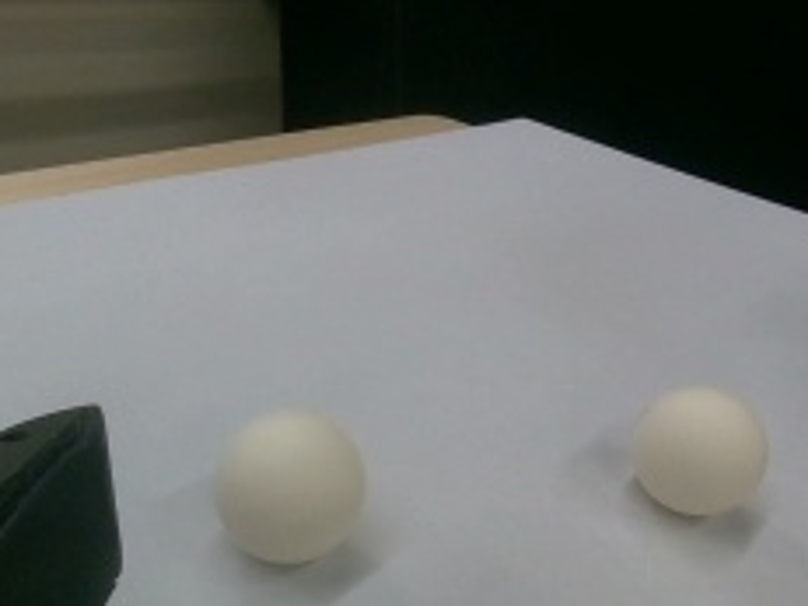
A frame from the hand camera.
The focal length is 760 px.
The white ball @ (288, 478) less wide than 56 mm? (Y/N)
Y
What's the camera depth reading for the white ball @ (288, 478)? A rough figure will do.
187 mm
